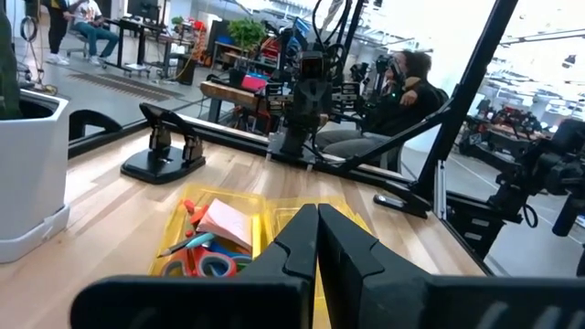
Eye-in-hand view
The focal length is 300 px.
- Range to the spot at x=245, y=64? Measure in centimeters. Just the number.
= 202.7
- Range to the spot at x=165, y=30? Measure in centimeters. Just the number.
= 463.3
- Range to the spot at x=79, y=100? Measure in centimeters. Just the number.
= 320.3
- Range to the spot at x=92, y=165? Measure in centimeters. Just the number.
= 48.9
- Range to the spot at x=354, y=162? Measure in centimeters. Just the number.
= 76.4
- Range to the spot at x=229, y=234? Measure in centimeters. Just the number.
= 35.7
